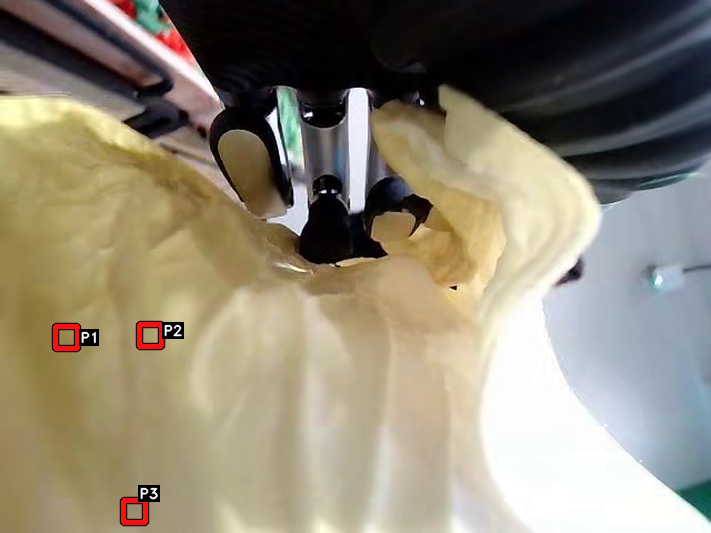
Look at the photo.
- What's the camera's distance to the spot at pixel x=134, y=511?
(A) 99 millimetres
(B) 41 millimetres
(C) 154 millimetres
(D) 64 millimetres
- D
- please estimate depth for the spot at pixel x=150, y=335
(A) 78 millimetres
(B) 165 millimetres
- A
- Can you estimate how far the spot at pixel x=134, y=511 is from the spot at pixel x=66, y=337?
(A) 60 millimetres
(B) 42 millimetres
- B
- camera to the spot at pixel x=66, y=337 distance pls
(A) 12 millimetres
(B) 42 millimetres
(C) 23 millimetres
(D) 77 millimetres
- D
